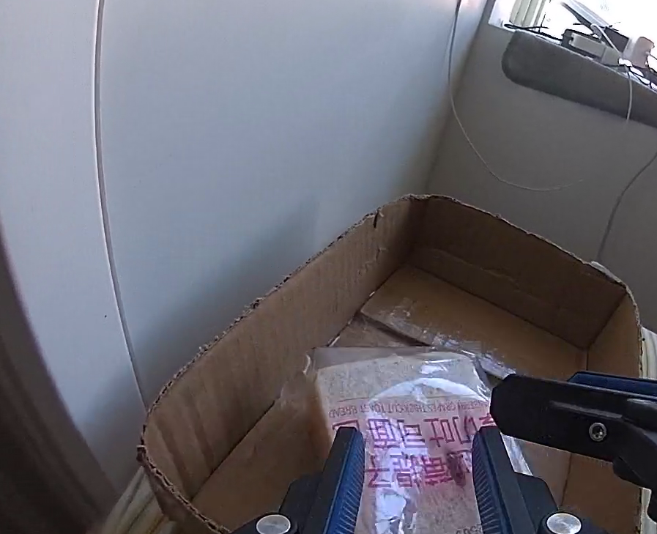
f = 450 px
Question: Please tell me the depth of the spot at column 538, row 467 as seen from the camera.
1: 97 millimetres 2: 200 millimetres
Answer: 2

Question: Which sits in front relative to the camera, the spot at column 641, row 451 or the spot at column 365, row 101?
1: the spot at column 641, row 451 2: the spot at column 365, row 101
Answer: 1

Question: The spot at column 641, row 451 to the spot at column 650, row 115, how far?
1: 949 millimetres 2: 443 millimetres 3: 648 millimetres 4: 302 millimetres
Answer: 3

